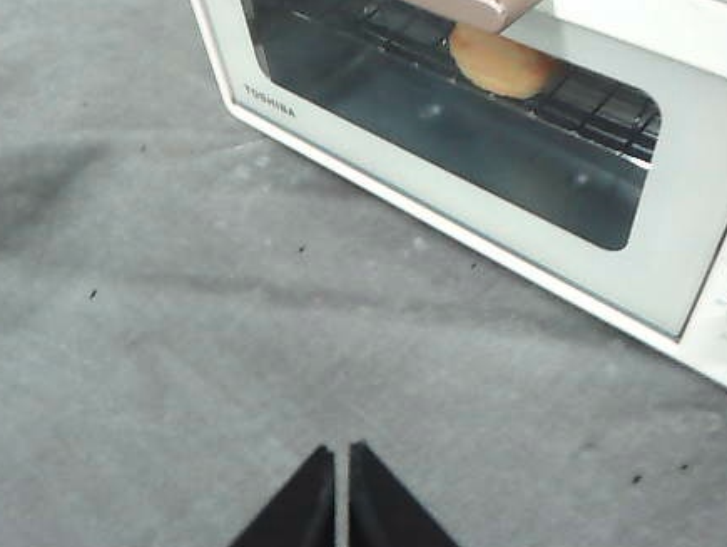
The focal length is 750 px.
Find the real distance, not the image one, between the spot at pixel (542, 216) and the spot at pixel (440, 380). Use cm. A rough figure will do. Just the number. 10
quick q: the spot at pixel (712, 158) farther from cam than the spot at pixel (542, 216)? no
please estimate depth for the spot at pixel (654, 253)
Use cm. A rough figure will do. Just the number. 32
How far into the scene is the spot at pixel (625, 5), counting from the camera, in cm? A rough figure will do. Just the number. 25
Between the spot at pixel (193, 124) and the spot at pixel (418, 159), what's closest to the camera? spot at pixel (418, 159)
